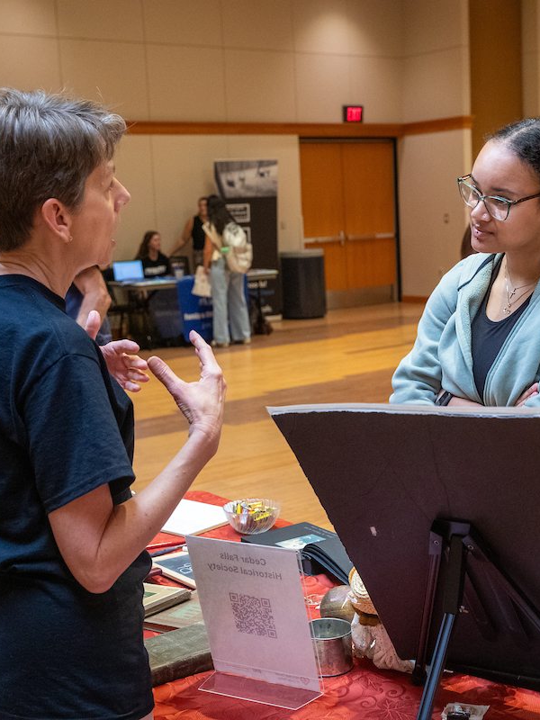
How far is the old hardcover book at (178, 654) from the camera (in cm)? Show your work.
Opposite edges: (149, 663), (209, 644)
Physical size ~ 10.0 cm
Size in pixels = sqrt((209 - 149)**2 + (663 - 644)**2) = 63 px
Focal length ~ 880 px
Depth = focal length * physical size / size in pixels = 880 * 10.0 / 63 = 139.7 cm
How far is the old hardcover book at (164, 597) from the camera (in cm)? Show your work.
Opposite edges: (143, 598), (189, 598)
Physical size ~ 8.9 cm
Size in pixels = 189 - 143 = 46 px
Depth = focal length * physical size / size in pixels = 880 * 8.9 / 46 = 170.3 cm
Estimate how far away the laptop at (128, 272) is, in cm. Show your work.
Opposite edges: (113, 271), (143, 271)
Physical size ~ 35.4 cm
Size in pixels = 143 - 113 = 30 px
Depth = focal length * physical size / size in pixels = 880 * 35.4 / 30 = 1038.4 cm
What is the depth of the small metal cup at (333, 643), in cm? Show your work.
Opposite edges: (330, 618), (330, 676)
Physical size ~ 9.1 cm
Size in pixels = 676 - 618 = 58 px
Depth = focal length * physical size / size in pixels = 880 * 9.1 / 58 = 138.1 cm
